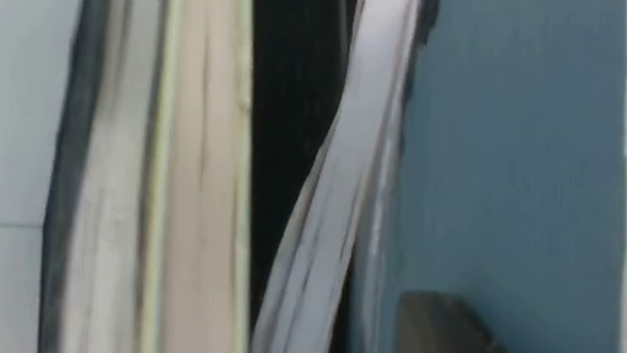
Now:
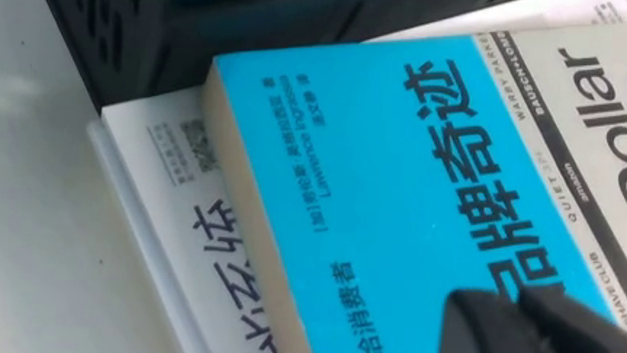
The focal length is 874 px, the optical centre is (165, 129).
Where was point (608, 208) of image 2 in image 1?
out of view
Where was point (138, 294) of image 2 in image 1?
out of view
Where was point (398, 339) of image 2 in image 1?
out of view
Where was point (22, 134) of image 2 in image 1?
out of view
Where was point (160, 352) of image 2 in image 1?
out of view
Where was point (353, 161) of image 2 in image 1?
out of view
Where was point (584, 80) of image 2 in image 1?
out of view
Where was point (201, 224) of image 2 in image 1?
out of view
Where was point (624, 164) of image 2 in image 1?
out of view
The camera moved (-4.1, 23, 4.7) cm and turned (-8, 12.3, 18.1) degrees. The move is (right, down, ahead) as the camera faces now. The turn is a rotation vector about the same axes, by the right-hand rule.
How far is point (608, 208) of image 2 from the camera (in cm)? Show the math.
In image 1: out of view, so can't triangulate
Depth by eye ≈ 32.3 cm
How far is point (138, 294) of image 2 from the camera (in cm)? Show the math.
In image 1: out of view, so can't triangulate
Depth by eye ≈ 33.2 cm
